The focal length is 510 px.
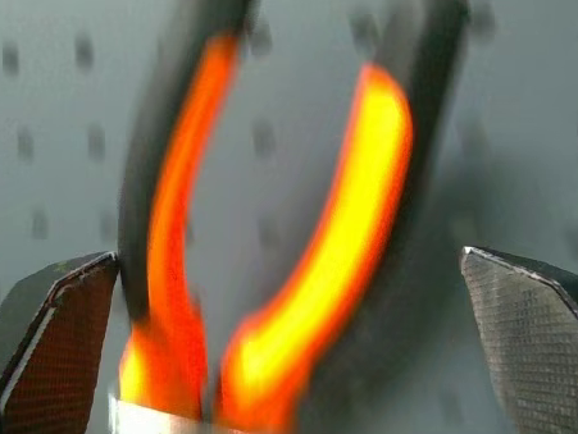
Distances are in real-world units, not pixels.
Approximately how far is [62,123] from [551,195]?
0.447ft

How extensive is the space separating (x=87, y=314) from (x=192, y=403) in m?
0.04

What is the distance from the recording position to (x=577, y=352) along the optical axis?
0.236ft

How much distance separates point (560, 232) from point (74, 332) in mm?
119

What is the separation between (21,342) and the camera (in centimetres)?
6.1

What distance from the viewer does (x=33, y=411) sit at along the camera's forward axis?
61 millimetres

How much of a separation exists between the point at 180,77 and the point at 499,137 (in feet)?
0.27

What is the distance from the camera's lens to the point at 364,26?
0.12 meters

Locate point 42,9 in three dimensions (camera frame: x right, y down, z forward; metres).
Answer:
(-0.070, -0.059, 0.140)

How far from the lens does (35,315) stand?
0.07 meters

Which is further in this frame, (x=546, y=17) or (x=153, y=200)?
(x=546, y=17)

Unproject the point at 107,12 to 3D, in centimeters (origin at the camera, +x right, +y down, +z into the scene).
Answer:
(-5.0, -5.7, 13.7)

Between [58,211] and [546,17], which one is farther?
[58,211]

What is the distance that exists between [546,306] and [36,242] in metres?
0.15

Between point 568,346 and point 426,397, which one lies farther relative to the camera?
point 426,397

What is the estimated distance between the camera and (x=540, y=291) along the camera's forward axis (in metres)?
0.08

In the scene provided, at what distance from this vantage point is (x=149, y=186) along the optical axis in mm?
84

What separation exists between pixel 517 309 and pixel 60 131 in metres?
0.13

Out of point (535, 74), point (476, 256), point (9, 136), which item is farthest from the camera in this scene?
point (9, 136)

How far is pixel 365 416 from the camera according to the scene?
0.533 ft

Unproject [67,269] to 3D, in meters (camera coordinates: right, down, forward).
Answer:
(-0.036, 0.009, 0.079)

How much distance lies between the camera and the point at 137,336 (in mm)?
97

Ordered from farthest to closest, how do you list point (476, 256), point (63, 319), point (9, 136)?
1. point (9, 136)
2. point (476, 256)
3. point (63, 319)
